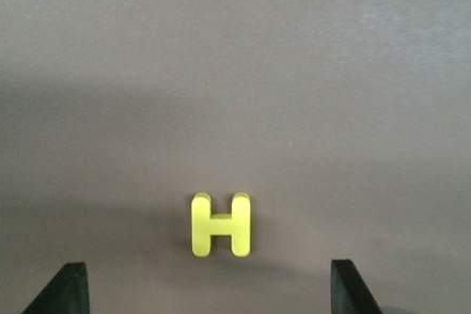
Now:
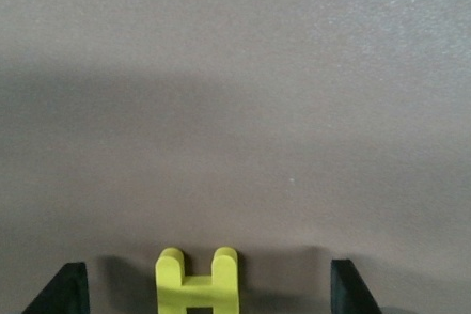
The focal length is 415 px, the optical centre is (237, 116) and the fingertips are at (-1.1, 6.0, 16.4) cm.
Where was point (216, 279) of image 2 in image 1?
[234, 215]
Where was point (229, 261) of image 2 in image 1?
[244, 201]
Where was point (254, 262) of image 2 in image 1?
[263, 203]
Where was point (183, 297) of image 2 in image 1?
[210, 227]
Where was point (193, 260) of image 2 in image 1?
[217, 201]
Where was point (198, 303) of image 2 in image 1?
[220, 232]
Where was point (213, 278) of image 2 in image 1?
[232, 215]
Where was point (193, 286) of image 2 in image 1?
[218, 220]
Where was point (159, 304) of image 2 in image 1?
[193, 231]
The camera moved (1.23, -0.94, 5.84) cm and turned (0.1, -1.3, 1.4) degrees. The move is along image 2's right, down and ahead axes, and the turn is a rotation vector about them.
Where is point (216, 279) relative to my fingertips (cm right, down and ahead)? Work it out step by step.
Same point in image 1: (234, 215)
Lens distortion: small
With the camera's turn undone = (234, 215) rotated by (-0.1, 1.3, -1.4) degrees = (246, 216)
Shift in y = 216 − 279 = -63 px
Pixels from centre = 216 − 116 = 100 px
Depth = (focal length × move down − pixels from centre × move ahead) ÷ shift = (415 × (-0.94) − 100 × 5.84) ÷ (-63) = (-390.1 − 584) ÷ (-63) = -974.1 ÷ (-63) = 15.5 cm
Right of the camera = (x − centre x) × depth ÷ focal length = (216 − 237) × 15.5 ÷ 415 = -0.8 cm
Down from the camera = (y − centre y) × depth ÷ focal length = (279 − 116) × 15.5 ÷ 415 = 6.1 cm
From the fingertips = (right, down, depth) − fingertips = (-0.8, 6.1, 15.5) − (-1.1, 6.0, 16.4) = (0.3, 0.1, -0.9) cm
Between the fingers? yes
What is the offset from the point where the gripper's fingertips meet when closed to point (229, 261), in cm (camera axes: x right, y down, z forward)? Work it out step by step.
Same point in image 1: (244, 201)
Lens distortion: small
With the camera's turn undone = (244, 201) rotated by (-0.1, 1.3, -1.4) degrees = (256, 202)
Shift in y = 202 − 261 = -59 px
Pixels from centre = 202 − 116 = 86 px
Depth = (focal length × move down − pixels from centre × move ahead) ÷ shift = (415 × (-0.94) − 86 × 5.84) ÷ (-59) = (-390.1 − 502.24) ÷ (-59) = -892.34 ÷ (-59) = 15.1 cm
Right of the camera = (x − centre x) × depth ÷ focal length = (229 − 237) × 15.1 ÷ 415 = -0.3 cm
Down from the camera = (y − centre y) × depth ÷ focal length = (261 − 116) × 15.1 ÷ 415 = 5.3 cm
From the fingertips = (right, down, depth) − fingertips = (-0.3, 5.3, 15.1) − (-1.1, 6.0, 16.4) = (0.8, -0.7, -1.3) cm
Between the fingers? yes
